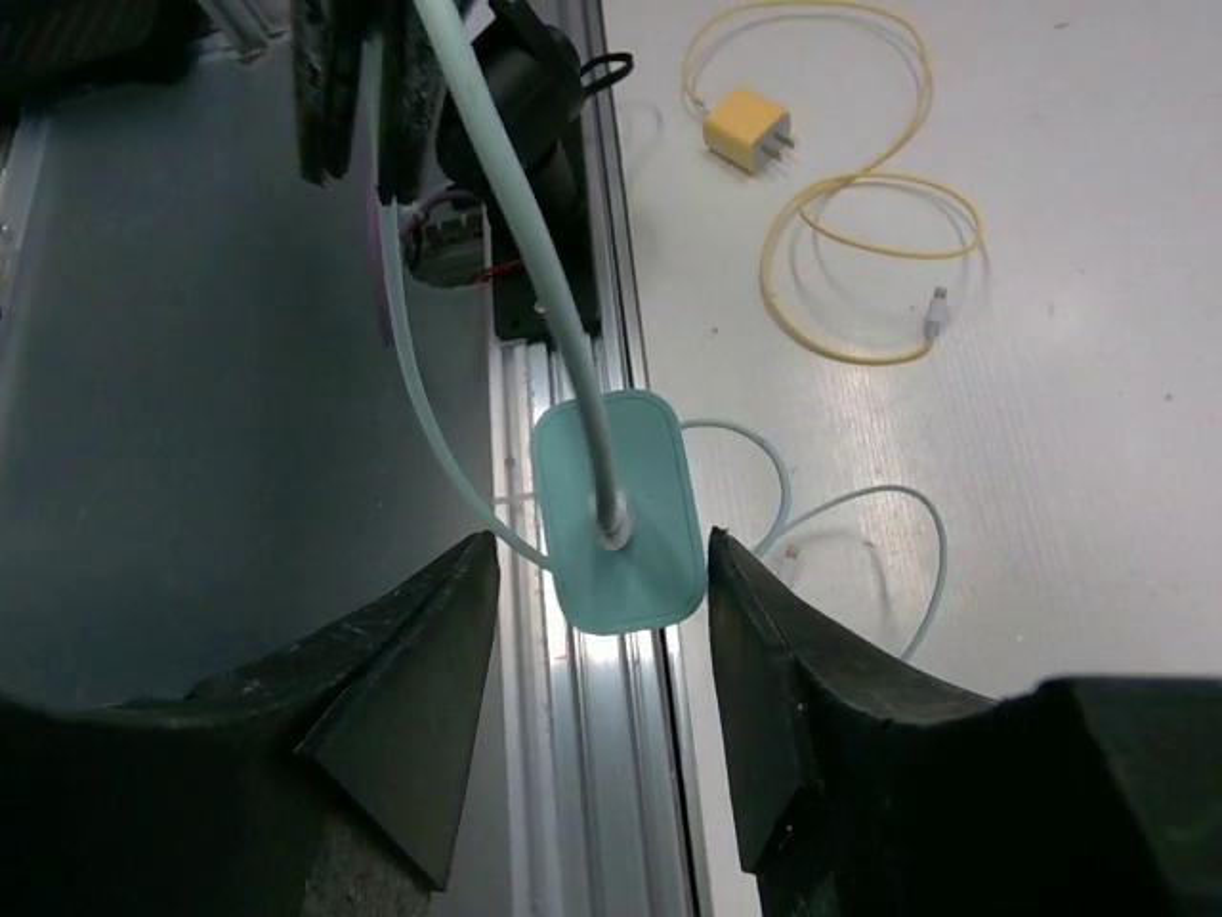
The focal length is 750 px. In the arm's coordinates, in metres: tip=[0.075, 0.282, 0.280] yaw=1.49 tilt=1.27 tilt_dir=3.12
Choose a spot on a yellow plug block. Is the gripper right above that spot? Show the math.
Yellow plug block: pixel (745, 128)
Where the gripper would land: (599, 547)
Gap right in the picture ≈ 0.030 m
Gap up in the picture ≈ 0.345 m
Picture right, in the arm's axes = (cos(yaw), sin(yaw)) = (cos(1.49), sin(1.49)) = (0.081, 0.997)
Picture up, in the arm's axes = (-sin(yaw), cos(yaw)) = (-0.997, 0.081)
Move = gap right × picture right + gap up × picture up = 0.030 × (0.081, 0.997) + 0.345 × (-0.997, 0.081) = (-0.342, 0.058) m
Target = tip + move = (0.075, 0.282) + (-0.342, 0.058) = (-0.267, 0.340) m
Distance to move = √((-0.342)² + 0.058²) = 0.347 m
Lined up (within 0.02 m)? 0.347 ≥ 0.02, so no
